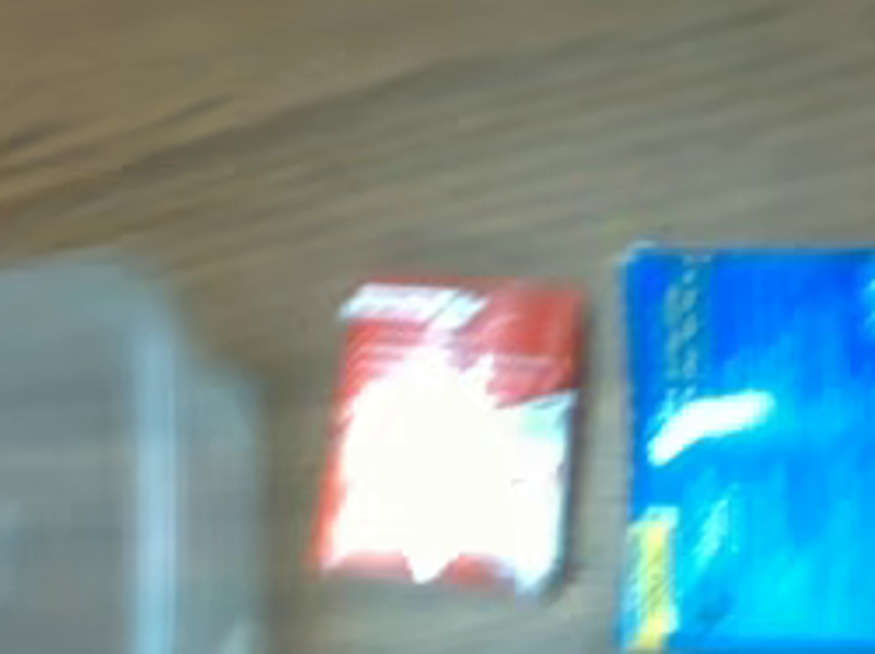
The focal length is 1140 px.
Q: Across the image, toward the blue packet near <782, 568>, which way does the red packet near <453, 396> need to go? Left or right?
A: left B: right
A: B
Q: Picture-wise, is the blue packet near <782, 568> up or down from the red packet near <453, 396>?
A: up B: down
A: B
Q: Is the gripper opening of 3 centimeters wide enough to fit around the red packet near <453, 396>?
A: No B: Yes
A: A
